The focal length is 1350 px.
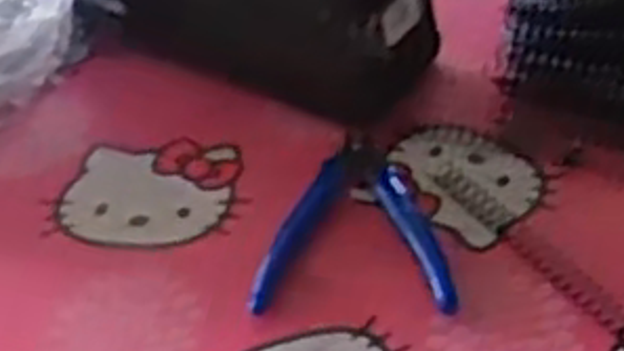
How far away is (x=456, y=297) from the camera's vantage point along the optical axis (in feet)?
1.890

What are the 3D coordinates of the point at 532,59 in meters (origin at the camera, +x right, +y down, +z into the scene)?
(0.111, -0.058, 0.673)

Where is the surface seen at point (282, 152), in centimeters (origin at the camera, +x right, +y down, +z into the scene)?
(-1.4, -1.1, 65.8)

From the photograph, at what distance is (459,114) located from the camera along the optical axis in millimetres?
671

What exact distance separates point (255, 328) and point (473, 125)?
0.164 metres

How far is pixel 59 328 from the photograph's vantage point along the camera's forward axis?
583 millimetres

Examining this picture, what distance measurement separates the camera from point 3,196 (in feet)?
2.116

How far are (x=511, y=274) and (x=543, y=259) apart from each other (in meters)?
0.016

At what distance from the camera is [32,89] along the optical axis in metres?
0.671

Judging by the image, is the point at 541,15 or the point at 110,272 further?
the point at 541,15

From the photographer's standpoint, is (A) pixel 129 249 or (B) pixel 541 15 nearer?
(A) pixel 129 249

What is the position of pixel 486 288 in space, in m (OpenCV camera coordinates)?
(0.075, 0.049, 0.583)

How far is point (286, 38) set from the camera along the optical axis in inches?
26.25

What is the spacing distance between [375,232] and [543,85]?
0.123m

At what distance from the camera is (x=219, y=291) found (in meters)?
0.592

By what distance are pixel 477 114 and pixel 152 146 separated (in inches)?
6.33

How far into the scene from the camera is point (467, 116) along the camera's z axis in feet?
2.197

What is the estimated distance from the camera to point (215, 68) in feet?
2.296

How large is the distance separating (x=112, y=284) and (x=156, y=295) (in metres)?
0.021

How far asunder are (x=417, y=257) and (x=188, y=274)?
0.101 m
